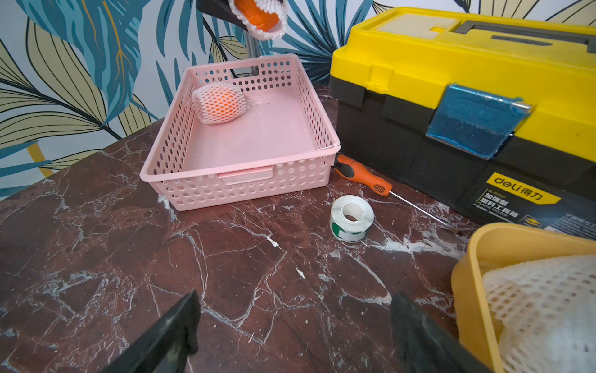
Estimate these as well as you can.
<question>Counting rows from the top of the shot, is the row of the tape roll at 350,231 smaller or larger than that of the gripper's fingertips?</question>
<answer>The row number is smaller for the tape roll at 350,231.</answer>
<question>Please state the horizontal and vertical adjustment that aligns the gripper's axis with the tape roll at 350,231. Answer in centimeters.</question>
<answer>The sideways and vertical offset from the gripper's axis to the tape roll at 350,231 is 6.9 cm to the right and 7.5 cm down.</answer>
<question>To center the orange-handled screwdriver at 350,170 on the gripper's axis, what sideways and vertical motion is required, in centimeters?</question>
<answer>The in-plane displacement from the gripper axis to the orange-handled screwdriver at 350,170 amounts to 8.7 cm to the right and 3.9 cm down.</answer>
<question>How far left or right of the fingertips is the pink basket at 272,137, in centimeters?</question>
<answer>The lateral offset of the pink basket at 272,137 from the gripper fingertips is 4.6 cm to the left.</answer>
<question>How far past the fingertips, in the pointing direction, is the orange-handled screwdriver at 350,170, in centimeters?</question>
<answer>The orange-handled screwdriver at 350,170 lies ahead of the gripper tips, along the gripper axis, by 23.7 cm.</answer>
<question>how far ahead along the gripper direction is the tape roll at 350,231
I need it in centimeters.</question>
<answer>Depth-wise, along the approach, the tape roll at 350,231 lies in front of the fingers by 14.4 cm.</answer>
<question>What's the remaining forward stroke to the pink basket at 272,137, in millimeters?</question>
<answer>In the gripper's forward direction, the gap from the tips to the pink basket at 272,137 measures 354 mm.</answer>
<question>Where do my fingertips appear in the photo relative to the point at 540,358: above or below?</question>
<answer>In the photo, the fingertips are above the point at 540,358.</answer>
